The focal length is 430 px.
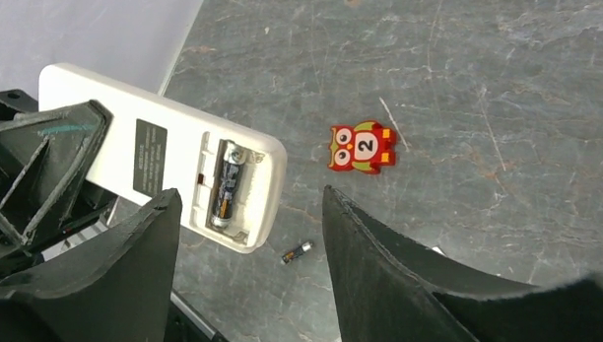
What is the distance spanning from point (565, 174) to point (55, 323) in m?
0.415

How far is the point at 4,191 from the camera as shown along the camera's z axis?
0.207 metres

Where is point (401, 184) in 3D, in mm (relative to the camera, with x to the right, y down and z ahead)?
(100, 13, 449)

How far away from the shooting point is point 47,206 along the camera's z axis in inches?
7.66

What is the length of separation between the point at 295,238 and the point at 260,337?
12.0cm

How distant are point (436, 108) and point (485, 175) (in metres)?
0.081

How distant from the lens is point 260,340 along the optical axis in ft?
1.620

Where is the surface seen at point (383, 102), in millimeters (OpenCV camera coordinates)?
(88, -75, 473)

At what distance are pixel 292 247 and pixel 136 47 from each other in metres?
0.431

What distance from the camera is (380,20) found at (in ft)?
1.620

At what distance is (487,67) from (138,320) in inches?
16.52

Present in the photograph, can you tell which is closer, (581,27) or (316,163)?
(581,27)

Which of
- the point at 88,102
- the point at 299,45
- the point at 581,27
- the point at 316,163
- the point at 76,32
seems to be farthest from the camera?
the point at 76,32

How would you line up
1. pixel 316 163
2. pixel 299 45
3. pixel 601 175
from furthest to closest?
1. pixel 299 45
2. pixel 316 163
3. pixel 601 175

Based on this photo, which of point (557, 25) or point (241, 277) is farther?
point (241, 277)

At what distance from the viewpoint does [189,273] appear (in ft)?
1.847

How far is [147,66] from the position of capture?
2.258 ft

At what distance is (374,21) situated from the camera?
1.631 feet

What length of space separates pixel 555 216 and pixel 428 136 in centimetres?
12.8

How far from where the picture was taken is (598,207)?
0.369 metres

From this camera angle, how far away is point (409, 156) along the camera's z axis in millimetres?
449

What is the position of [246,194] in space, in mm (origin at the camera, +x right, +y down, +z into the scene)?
(-24, 10, 182)

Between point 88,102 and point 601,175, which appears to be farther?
point 601,175
